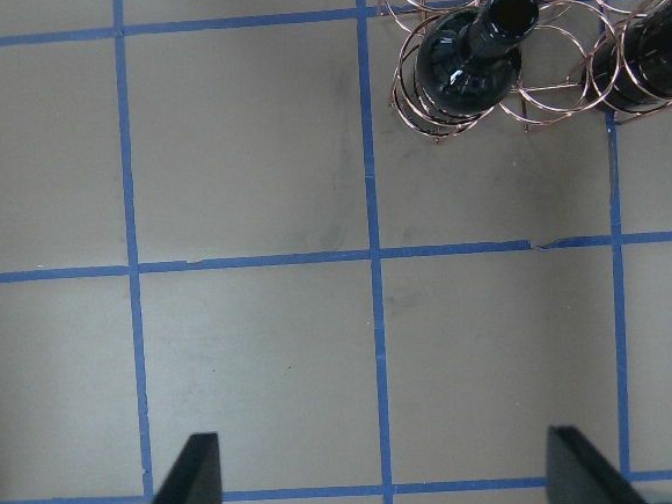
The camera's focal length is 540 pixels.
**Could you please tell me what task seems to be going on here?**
The gripper may be about to handle the dark bottles in the wire rack, though it isn't holding anything yet.

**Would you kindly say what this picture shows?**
It shows a view from above of a grey surface with blue grid lines, with dark bottles in a copper-coloured wire rack at the top and dark gripper tips at the bottom.

**Could you check which is nearer to the camera, point (626, 53) or point (61, 82)?**
Point (626, 53) is closer to the camera.

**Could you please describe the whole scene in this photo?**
A pale grey surface is marked with a grid of blue lines. Near the top edge, dark bottles sit in a coppery wire rack, partly cut off by the frame. Two blurry dark gripper tips show at the bottom, with nothing between them.

